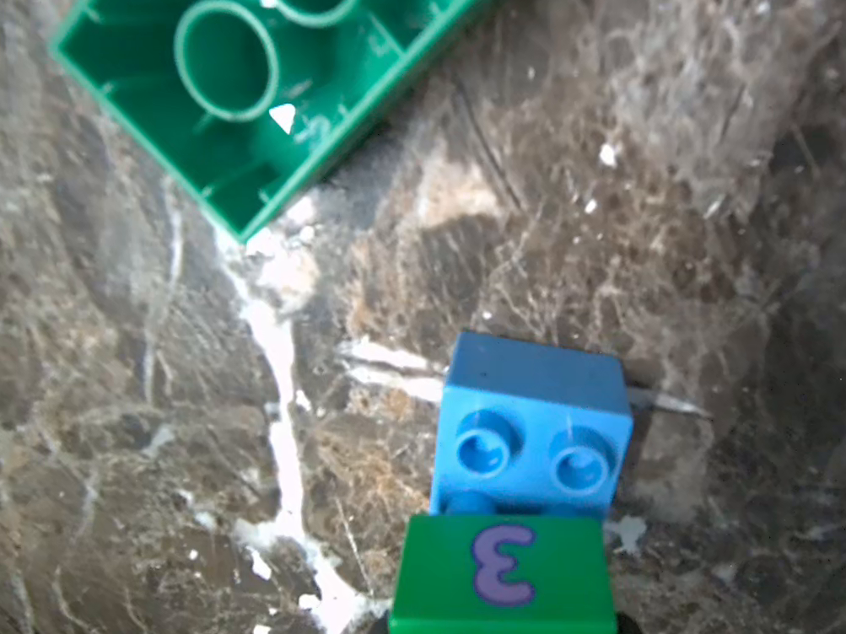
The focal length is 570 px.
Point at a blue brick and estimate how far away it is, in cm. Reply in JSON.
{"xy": [531, 425], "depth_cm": 9.2}
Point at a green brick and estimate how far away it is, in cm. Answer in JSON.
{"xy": [504, 583], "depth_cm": 8.1}
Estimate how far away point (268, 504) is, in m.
0.132
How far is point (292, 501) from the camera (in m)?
0.131
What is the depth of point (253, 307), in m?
0.111
